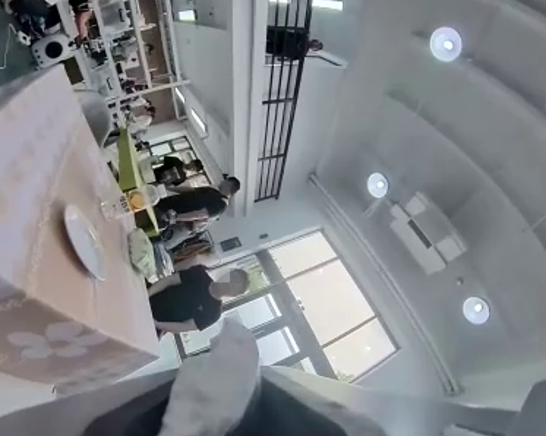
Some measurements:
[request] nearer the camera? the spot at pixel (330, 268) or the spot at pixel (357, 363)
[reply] The spot at pixel (357, 363).
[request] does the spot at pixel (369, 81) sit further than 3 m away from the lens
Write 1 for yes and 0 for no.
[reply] 1
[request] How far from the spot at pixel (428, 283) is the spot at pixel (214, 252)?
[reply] 4.63 m.
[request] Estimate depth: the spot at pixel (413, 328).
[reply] 3.96 m.
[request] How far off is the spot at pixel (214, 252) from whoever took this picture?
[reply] 4.71 m.
